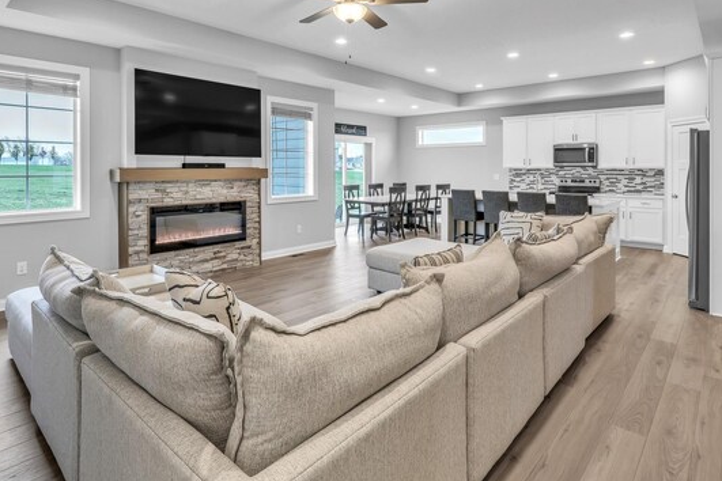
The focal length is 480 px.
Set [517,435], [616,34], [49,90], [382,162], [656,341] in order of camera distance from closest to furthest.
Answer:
[517,435], [656,341], [49,90], [616,34], [382,162]

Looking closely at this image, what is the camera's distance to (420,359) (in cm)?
154

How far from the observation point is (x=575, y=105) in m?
9.05

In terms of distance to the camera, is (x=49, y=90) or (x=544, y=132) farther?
(x=544, y=132)

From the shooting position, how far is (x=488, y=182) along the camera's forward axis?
410 inches

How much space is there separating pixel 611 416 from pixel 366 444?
5.94ft

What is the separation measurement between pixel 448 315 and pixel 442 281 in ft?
0.43

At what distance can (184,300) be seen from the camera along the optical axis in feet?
5.30

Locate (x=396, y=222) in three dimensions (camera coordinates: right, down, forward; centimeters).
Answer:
(67, -34, 917)

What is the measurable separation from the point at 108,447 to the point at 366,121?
10059 millimetres

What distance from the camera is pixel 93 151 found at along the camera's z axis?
5.09 m

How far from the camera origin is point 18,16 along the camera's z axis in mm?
4171

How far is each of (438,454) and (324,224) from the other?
6.60 metres

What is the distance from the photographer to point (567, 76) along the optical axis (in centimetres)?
817

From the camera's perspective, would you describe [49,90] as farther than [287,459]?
Yes

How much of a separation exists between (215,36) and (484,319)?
4775 mm

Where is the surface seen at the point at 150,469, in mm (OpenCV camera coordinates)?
(-514, 559, 1161)

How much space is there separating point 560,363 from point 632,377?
0.58 m

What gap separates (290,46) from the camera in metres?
6.17

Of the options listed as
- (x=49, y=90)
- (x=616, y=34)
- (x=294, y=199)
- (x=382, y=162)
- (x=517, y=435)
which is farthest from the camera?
(x=382, y=162)

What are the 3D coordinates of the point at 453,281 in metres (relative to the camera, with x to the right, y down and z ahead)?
(0.35, 0.16, 1.83)

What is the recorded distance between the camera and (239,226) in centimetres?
649

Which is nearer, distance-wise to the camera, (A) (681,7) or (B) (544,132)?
(A) (681,7)
